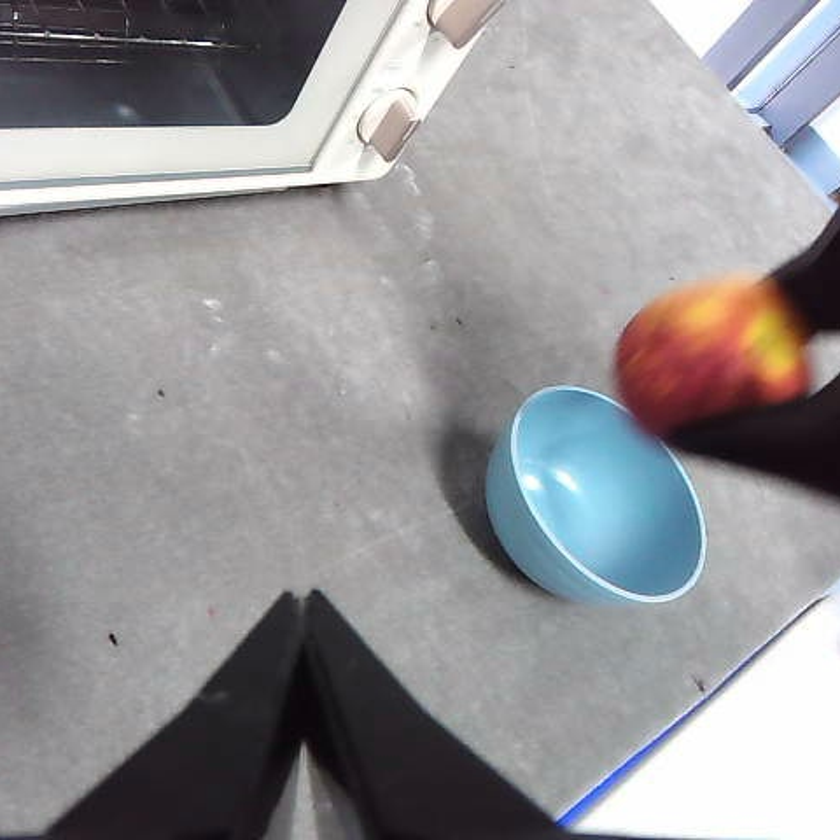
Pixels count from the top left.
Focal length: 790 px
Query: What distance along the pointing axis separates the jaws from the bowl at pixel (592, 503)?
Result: About 31.6 cm.
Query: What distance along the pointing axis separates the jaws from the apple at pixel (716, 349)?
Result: About 14.3 cm.
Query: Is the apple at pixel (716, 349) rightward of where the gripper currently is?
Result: yes
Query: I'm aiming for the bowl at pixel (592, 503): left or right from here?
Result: Right, as far as I can tell.
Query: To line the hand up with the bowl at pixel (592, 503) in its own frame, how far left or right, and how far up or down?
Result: Move the gripper 16.8 cm to the right and 13.8 cm down.
